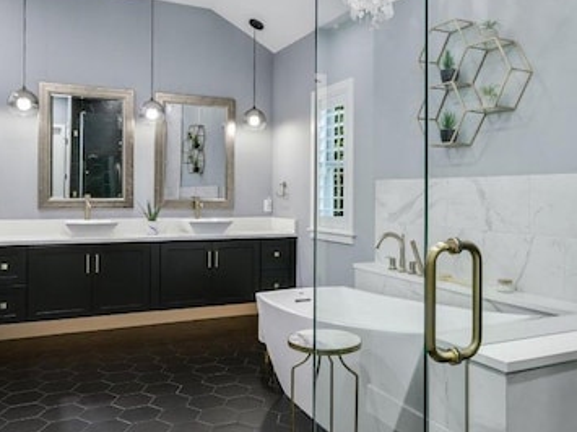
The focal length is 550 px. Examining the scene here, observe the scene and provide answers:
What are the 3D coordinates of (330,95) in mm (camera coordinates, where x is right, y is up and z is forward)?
(138, 395, 1756)

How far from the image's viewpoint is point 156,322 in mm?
5284

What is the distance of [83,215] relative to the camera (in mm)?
5109

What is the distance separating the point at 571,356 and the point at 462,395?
0.36 m

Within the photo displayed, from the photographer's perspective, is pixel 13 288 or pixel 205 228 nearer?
pixel 13 288

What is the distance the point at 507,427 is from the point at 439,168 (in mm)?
765

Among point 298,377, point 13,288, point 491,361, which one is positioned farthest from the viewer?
point 13,288

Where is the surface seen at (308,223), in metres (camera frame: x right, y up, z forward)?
(0.19, -0.07, 5.21)

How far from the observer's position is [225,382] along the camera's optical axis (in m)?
3.65

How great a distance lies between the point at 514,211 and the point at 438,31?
0.80 m

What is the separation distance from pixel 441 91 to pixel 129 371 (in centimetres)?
307

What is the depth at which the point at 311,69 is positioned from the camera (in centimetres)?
507

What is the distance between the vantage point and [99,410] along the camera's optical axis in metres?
3.23

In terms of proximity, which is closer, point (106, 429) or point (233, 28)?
point (106, 429)

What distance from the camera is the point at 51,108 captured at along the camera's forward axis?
495cm

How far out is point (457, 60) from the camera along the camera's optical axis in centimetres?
198

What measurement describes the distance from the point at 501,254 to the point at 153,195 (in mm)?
3946

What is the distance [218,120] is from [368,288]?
14.1 feet

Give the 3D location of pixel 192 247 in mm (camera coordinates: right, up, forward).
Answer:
(-882, -288, 5089)

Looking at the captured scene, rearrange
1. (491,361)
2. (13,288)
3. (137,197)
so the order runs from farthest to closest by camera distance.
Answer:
(137,197) → (13,288) → (491,361)

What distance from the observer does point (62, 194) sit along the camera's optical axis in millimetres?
5025

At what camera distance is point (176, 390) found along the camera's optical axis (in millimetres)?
3520

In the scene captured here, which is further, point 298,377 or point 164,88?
point 164,88
